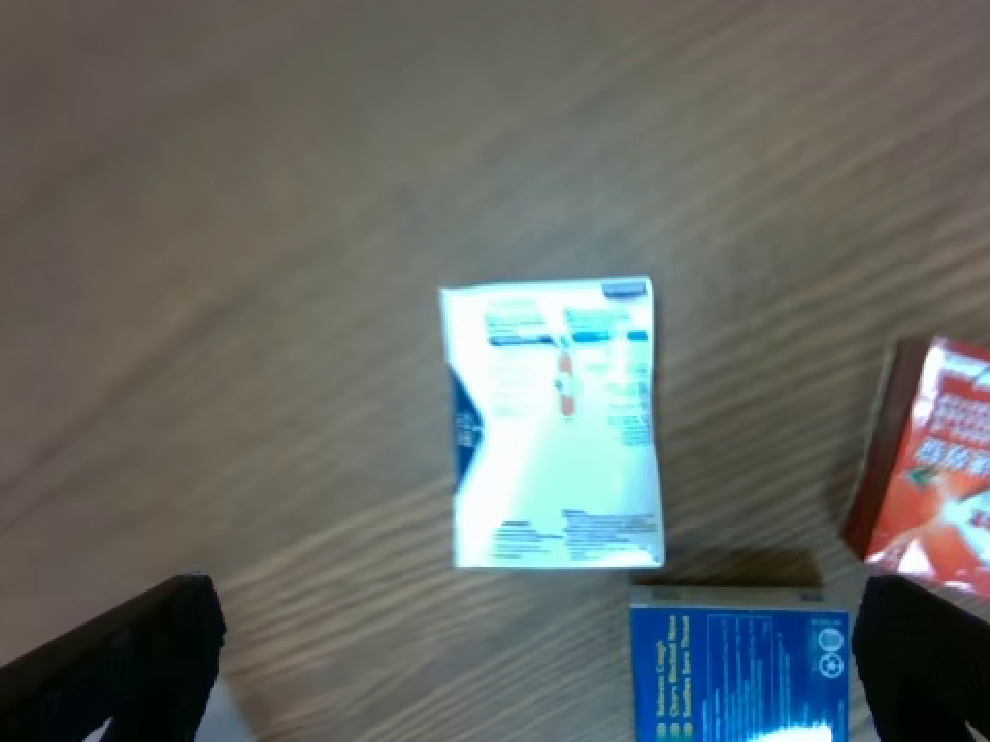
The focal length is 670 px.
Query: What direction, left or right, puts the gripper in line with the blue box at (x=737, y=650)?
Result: right
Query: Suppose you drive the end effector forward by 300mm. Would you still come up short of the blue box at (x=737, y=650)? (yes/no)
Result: No
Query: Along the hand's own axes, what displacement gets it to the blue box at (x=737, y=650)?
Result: 78mm to the right, 130mm down, 113mm forward
